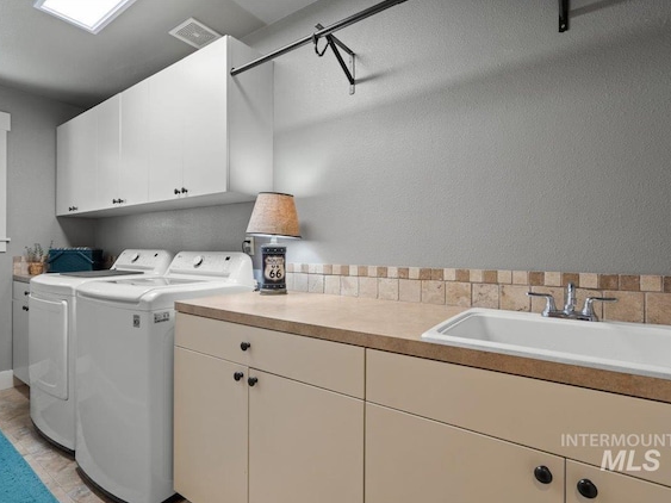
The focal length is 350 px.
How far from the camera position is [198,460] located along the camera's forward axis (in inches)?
54.4

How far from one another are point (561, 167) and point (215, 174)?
155cm

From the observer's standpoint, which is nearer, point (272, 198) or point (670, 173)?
point (670, 173)

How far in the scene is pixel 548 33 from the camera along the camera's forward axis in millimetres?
1288

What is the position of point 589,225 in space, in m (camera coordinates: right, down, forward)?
(0.87, -0.09, 1.22)

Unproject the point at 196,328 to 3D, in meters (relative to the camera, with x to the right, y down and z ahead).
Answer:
(-0.57, 0.31, 1.40)

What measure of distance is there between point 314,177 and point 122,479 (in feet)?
5.48

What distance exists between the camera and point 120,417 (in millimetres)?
1502

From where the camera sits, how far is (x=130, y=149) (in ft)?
7.66

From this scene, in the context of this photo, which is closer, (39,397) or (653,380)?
(653,380)

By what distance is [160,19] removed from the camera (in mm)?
2015

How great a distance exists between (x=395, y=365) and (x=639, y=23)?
1346 millimetres

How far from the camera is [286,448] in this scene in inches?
44.3

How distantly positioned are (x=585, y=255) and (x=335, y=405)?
3.25 ft

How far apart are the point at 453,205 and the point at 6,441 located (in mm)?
2894

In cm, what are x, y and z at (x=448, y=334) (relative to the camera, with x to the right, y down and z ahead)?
(33, 24, 101)

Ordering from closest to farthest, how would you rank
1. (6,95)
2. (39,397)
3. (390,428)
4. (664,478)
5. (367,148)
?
(664,478)
(390,428)
(367,148)
(39,397)
(6,95)

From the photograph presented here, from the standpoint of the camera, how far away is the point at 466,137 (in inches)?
56.7

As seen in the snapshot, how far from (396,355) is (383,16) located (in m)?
1.57

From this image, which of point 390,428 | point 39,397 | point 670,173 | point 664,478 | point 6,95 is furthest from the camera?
point 6,95

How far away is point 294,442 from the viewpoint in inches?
43.5

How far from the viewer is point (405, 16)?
5.23 ft
